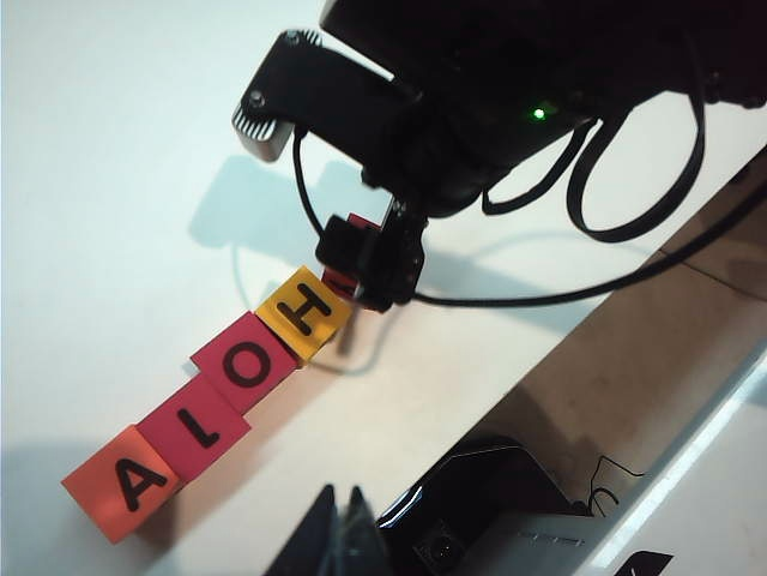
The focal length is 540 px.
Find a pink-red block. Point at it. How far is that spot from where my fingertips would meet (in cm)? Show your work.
Where the fingertips would meet: at (340, 507), depth ≈ 9.5 cm
Pink-red block: at (195, 425), depth ≈ 36.1 cm
Ahead = object depth − fingertip depth = 36.1 − 9.5 = 26.6 cm
Right of the fingertips ≈ -12.1 cm
Down from the fingertips ≈ 5.2 cm
Straight-line distance = √(ahead² + right² + down²) = √(26.6² + (-12.1)² + 5.2²) = 29.7 cm
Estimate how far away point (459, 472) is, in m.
1.148
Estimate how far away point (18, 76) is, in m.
0.445
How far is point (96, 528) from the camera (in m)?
0.377
